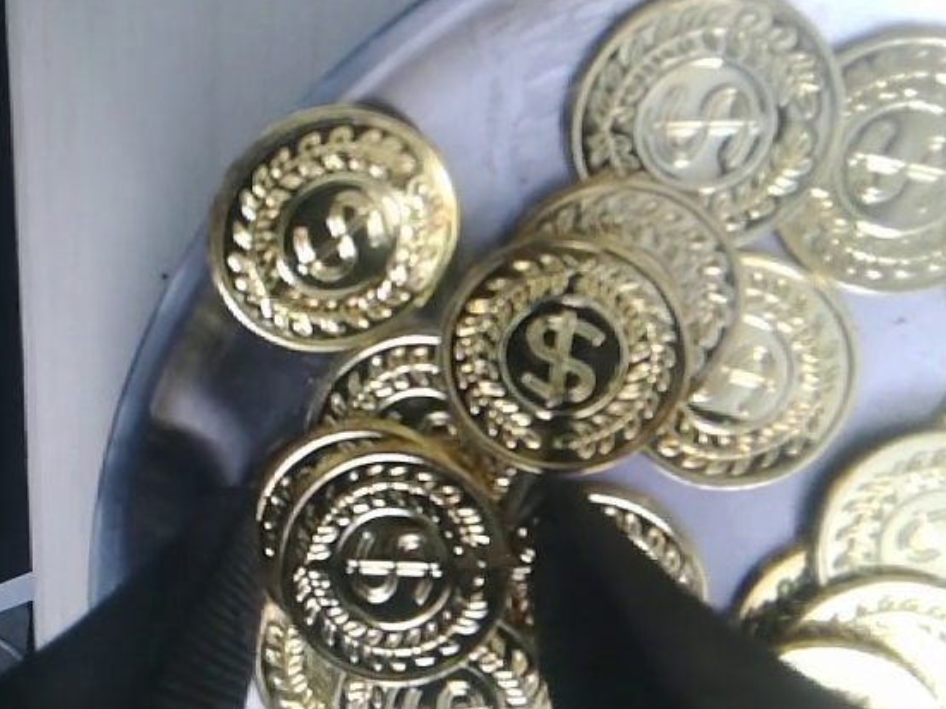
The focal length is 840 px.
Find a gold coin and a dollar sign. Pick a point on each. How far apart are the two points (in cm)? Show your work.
Gold coin: at (333, 218), depth ≈ 11.3 cm
Dollar sign: at (570, 383), depth ≈ 12.0 cm
Offset in the image plane ≈ 4.0 cm
Depth offset = 12.0 − 11.3 = 0.7 cm
Straight-line distance = √(offset in the image plane² + depth offset²) = √(4.0² + 0.7²) = 4.1 cm
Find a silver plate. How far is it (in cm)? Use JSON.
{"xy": [478, 64], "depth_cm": 11.2}
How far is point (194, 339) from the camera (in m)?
0.12
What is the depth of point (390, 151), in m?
0.11
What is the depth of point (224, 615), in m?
0.10
